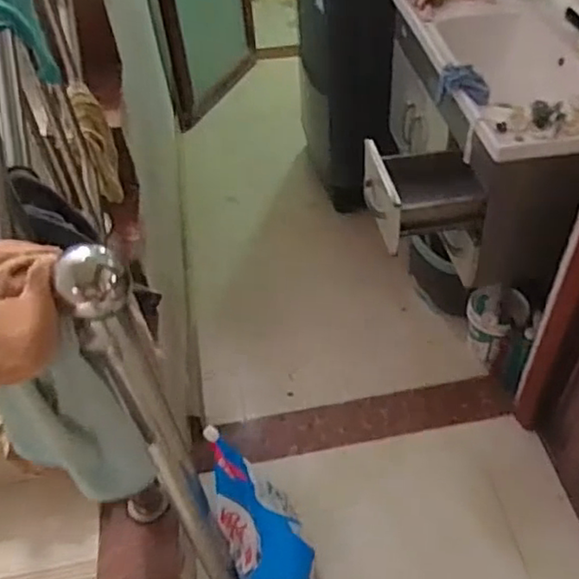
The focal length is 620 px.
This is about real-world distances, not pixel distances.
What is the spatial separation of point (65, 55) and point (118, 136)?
0.220 m

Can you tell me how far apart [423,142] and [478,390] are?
2.294 ft

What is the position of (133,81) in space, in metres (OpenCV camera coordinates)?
(-0.393, -0.534, 1.695)

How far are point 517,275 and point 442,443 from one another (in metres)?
0.495

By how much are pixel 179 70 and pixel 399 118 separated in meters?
1.163

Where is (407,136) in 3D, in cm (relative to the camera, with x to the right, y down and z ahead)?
(33.8, -42.6, 172.9)

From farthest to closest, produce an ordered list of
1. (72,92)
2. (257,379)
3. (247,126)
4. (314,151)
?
(247,126) → (314,151) → (257,379) → (72,92)

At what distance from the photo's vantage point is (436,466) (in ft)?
4.975

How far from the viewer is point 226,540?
50.15 inches

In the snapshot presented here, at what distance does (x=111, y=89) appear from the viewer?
159.6 cm

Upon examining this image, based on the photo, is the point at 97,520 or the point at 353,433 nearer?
the point at 97,520

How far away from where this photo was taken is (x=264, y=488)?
1275mm

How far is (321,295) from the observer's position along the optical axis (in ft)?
6.599

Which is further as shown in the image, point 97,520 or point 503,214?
point 503,214

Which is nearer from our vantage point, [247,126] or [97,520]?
[97,520]

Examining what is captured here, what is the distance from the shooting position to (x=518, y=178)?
1496 mm

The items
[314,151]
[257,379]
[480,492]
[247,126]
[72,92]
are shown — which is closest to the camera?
[72,92]

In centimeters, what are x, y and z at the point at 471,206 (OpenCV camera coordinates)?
(38.1, -17.1, 125.6)

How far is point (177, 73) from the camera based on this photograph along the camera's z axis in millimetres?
2651

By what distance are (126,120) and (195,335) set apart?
692 mm

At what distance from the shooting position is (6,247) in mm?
736

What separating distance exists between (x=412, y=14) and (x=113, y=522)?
1.371 meters

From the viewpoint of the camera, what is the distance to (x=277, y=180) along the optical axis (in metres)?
2.498
